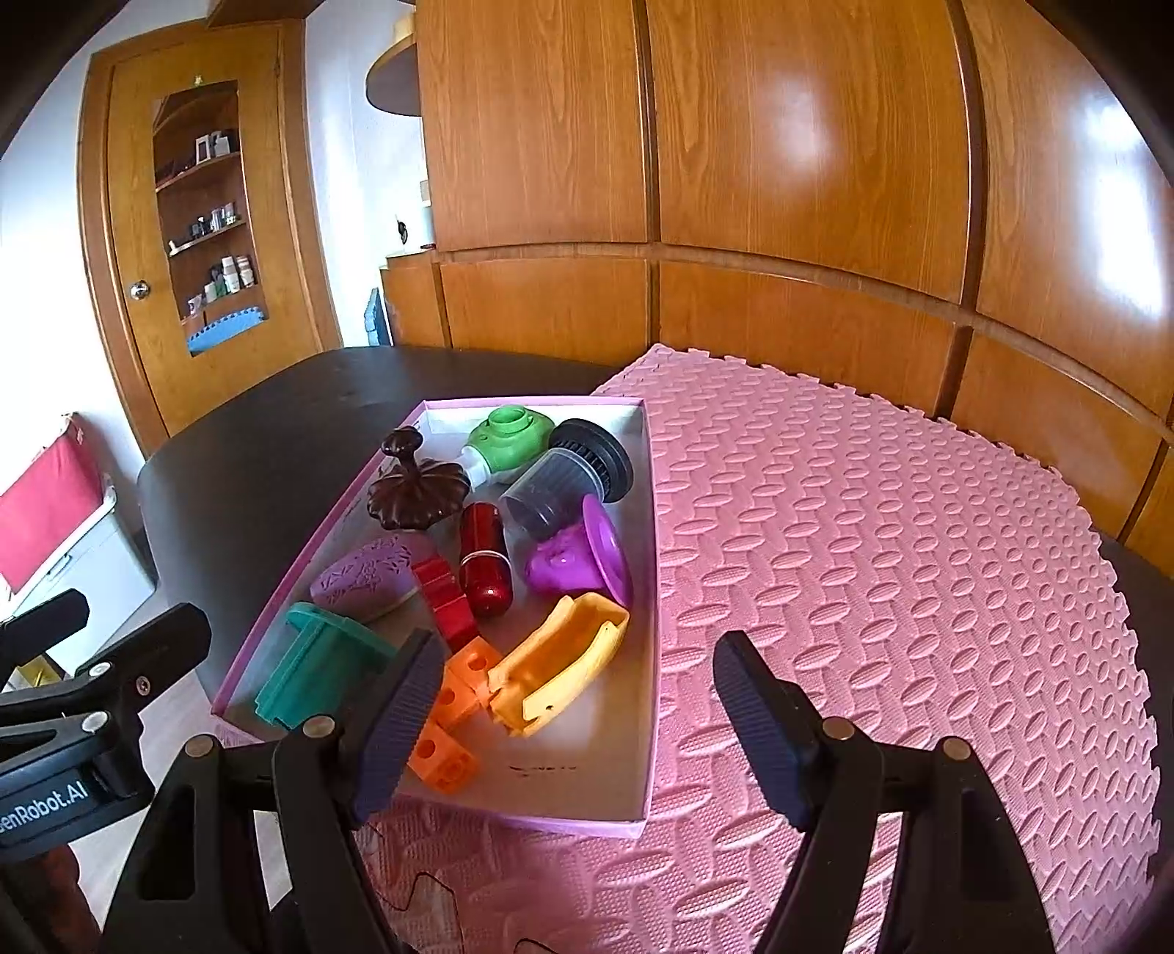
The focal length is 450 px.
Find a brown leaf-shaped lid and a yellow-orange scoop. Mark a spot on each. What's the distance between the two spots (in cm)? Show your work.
Brown leaf-shaped lid: at (417, 494), depth ≈ 24.6 cm
Yellow-orange scoop: at (569, 650), depth ≈ 18.1 cm
Difference in the image plane ≈ 11.0 cm
Depth difference = 24.6 - 18.1 = 6.5 cm
Total distance = sqrt(difference in the image plane^2 + depth difference^2) = sqrt(11.0^2 + 6.5^2) = 12.8 cm
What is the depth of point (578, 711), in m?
0.18
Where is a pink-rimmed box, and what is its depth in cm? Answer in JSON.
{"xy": [580, 776], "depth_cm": 15.4}
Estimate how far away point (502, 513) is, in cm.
27.7
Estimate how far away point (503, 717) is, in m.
0.17
